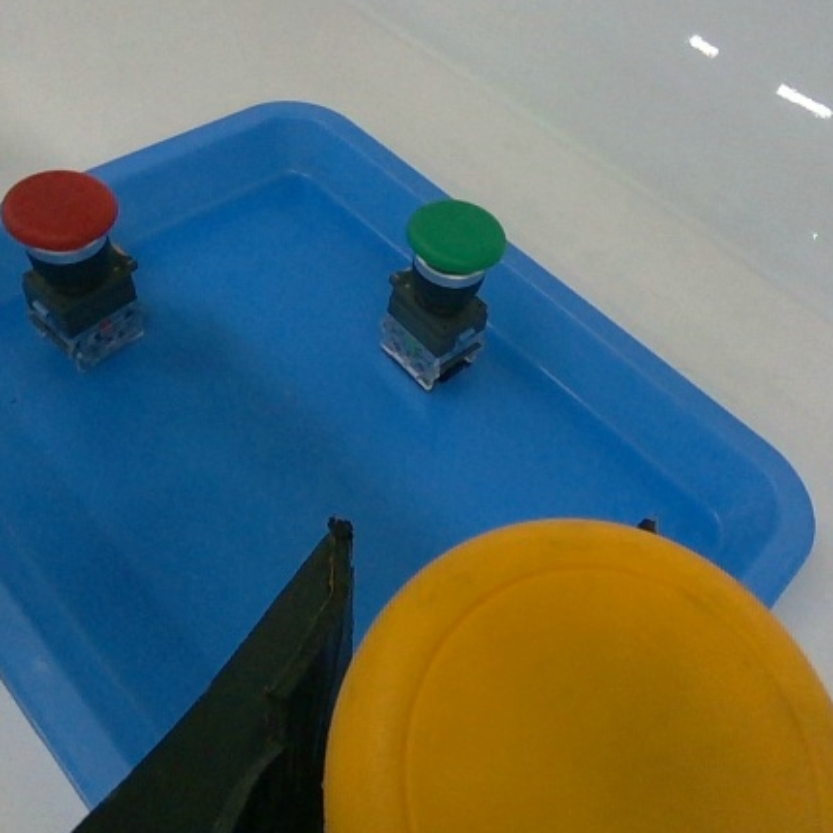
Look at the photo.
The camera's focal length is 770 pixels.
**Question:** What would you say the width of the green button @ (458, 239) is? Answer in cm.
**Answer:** 3.7

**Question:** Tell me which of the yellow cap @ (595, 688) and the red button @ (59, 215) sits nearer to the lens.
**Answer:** yellow cap

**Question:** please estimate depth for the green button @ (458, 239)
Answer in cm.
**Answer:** 29.1

